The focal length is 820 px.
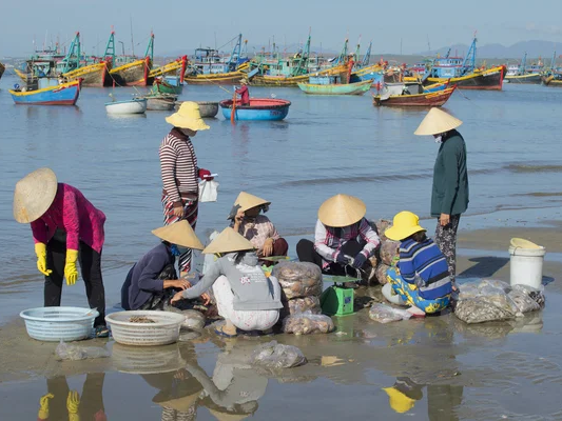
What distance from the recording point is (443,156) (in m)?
7.01

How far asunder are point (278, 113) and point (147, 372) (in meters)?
34.2

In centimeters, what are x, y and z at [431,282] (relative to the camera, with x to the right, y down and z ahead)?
(115, 55, 628)

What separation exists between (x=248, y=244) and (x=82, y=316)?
1243 mm

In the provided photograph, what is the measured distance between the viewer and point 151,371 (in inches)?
196

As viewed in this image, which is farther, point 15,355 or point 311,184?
point 311,184

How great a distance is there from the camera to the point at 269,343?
556cm

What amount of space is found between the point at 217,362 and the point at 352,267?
227 centimetres

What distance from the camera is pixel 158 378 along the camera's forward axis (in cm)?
485

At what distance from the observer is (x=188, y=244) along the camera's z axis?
6030 mm

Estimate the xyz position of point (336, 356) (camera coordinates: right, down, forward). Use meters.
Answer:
(0.36, 0.94, 5.32)

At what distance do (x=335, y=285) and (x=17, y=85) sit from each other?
165ft

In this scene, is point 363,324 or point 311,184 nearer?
point 363,324

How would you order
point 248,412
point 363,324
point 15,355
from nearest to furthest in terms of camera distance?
1. point 248,412
2. point 15,355
3. point 363,324

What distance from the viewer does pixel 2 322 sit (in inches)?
244

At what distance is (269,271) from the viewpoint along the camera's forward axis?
256 inches

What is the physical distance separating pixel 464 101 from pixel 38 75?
3398 cm

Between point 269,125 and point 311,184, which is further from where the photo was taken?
point 269,125

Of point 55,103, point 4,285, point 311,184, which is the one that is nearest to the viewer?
point 4,285

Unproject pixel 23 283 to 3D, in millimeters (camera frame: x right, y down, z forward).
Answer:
(-2480, 706, 7914)

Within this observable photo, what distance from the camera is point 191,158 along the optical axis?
705 centimetres

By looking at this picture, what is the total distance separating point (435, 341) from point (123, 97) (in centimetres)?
6042

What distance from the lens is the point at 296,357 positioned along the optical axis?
16.5ft
